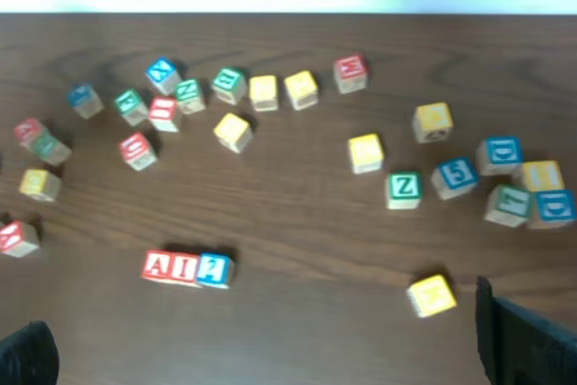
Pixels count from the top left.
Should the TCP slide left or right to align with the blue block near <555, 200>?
Right.

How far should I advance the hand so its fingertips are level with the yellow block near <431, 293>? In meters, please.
~0.244 m.

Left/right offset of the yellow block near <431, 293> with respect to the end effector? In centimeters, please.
Right by 16.3 cm.

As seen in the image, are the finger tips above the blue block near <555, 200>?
No.

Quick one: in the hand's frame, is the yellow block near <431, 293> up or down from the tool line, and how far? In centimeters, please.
Down by 17.5 cm.

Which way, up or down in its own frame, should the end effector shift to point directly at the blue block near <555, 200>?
Down.

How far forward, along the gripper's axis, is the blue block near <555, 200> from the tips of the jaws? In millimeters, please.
~289 mm.

